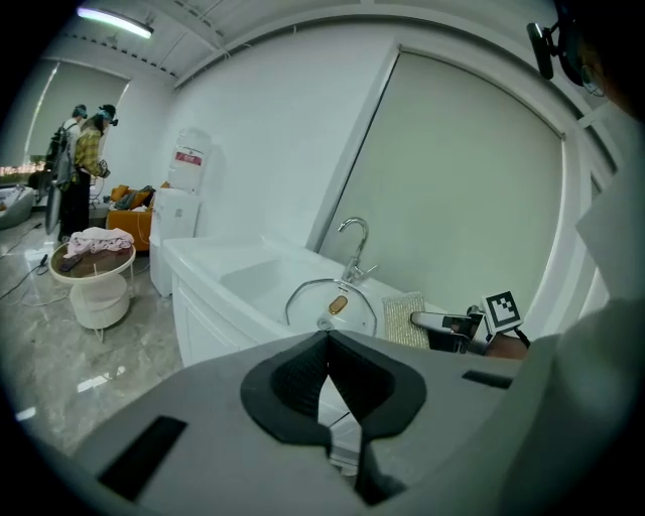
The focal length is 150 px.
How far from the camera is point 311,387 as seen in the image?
0.081 meters

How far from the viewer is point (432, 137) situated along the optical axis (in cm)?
62.9

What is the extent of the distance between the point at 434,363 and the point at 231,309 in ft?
1.020

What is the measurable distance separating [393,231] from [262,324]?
745 mm

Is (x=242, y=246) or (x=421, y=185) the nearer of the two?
(x=242, y=246)

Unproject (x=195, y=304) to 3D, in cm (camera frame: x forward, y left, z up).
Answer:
(34.5, 36.4, -13.6)

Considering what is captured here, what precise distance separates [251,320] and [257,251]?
426 millimetres

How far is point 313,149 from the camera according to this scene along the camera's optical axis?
26.86 inches

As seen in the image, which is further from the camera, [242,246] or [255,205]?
[255,205]

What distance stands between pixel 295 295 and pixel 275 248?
324mm

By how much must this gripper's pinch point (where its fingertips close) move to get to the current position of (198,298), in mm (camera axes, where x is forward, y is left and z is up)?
(217, 339, -57)

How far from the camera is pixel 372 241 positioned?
79.5 cm

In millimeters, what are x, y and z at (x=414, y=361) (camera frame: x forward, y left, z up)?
(60, -45, -52)

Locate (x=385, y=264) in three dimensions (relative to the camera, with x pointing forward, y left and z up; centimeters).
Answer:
(78.5, -33.2, -4.0)

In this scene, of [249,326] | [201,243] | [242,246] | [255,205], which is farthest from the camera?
[255,205]

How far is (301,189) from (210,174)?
86.6 centimetres

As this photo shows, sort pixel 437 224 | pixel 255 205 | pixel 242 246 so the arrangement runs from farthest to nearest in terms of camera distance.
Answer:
pixel 255 205
pixel 437 224
pixel 242 246

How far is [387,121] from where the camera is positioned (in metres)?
0.694

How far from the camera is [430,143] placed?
25.15 inches

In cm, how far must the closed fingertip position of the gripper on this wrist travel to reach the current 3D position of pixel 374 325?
46.6

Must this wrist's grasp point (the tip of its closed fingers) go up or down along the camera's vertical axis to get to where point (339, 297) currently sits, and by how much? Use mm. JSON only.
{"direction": "down", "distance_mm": 75}

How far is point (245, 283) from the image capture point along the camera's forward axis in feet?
1.480

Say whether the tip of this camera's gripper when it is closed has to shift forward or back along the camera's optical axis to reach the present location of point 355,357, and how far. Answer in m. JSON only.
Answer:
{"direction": "back", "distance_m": 0.036}

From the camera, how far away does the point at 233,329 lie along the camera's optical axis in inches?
11.52

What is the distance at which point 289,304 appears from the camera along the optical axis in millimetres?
483

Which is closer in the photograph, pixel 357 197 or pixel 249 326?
pixel 249 326

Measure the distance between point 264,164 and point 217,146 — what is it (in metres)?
0.620
